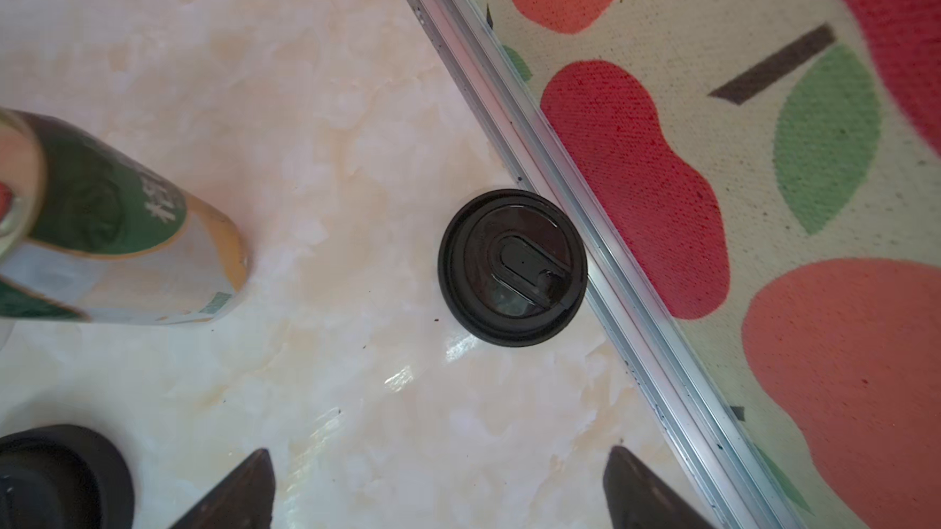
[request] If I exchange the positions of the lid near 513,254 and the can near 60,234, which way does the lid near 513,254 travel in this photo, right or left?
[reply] left
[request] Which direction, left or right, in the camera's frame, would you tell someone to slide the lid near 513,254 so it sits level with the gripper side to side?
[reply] left
